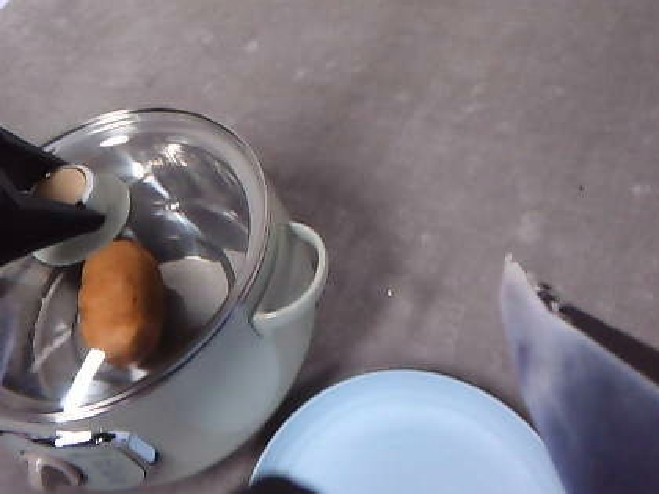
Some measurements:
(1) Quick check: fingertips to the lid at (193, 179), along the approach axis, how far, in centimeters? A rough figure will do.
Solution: 38cm
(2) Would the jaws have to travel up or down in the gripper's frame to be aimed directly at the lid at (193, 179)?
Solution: Down
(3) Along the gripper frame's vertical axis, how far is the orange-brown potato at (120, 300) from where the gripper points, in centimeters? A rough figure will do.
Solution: Down by 19cm
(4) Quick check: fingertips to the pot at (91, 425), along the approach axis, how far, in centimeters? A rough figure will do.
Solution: 20cm
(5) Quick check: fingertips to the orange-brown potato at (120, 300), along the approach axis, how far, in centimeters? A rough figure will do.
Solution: 29cm
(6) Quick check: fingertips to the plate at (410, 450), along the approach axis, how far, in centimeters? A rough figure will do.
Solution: 24cm
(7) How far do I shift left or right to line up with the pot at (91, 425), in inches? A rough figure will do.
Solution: Left by 4in
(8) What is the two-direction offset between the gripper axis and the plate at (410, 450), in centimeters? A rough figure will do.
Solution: Right by 9cm / down by 27cm
